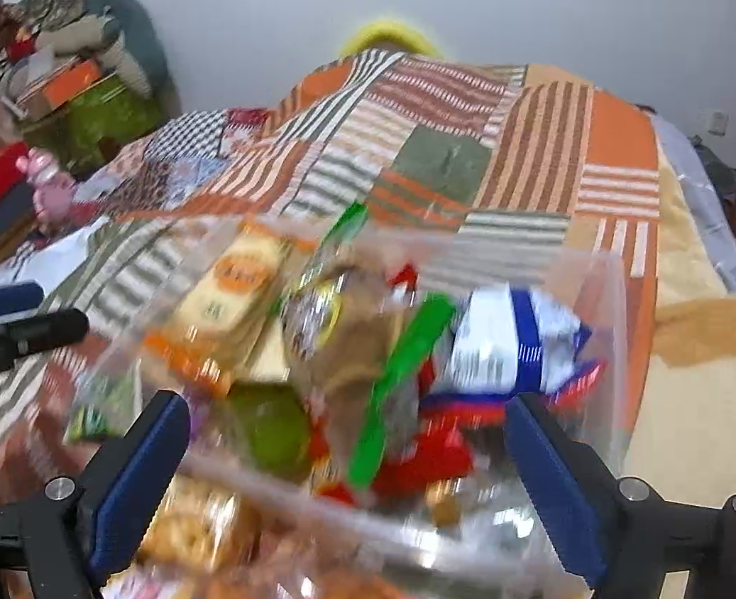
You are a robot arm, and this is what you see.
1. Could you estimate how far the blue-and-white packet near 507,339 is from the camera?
18.0 cm.
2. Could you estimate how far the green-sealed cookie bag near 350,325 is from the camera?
15.7 cm.
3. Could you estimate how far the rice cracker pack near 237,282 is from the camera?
22.2 cm.
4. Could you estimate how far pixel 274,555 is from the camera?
19.2 cm.
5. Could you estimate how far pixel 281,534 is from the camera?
20.1 cm.
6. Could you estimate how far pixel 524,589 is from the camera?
16.4 cm.
